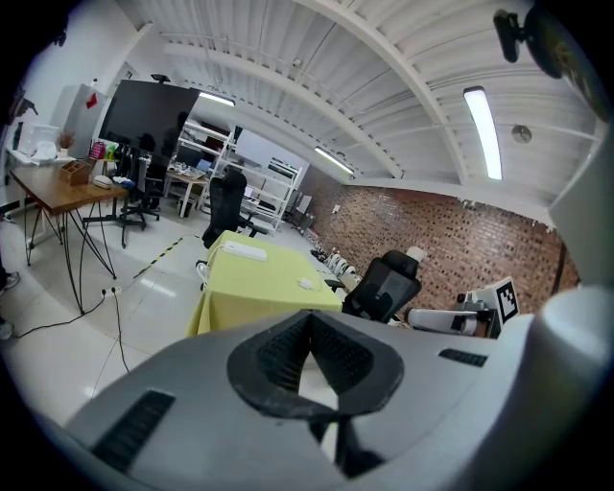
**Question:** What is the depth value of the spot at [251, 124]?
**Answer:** approx. 10.1 feet

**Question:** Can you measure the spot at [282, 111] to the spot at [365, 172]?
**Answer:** approx. 9.2 feet

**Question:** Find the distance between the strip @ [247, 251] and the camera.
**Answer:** approx. 2.3 feet

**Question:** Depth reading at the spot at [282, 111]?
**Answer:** approx. 8.6 feet

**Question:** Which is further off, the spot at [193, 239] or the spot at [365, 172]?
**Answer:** the spot at [365, 172]

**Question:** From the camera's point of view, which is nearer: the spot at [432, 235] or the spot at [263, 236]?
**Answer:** the spot at [432, 235]

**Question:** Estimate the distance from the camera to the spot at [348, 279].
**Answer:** approx. 9.0 feet

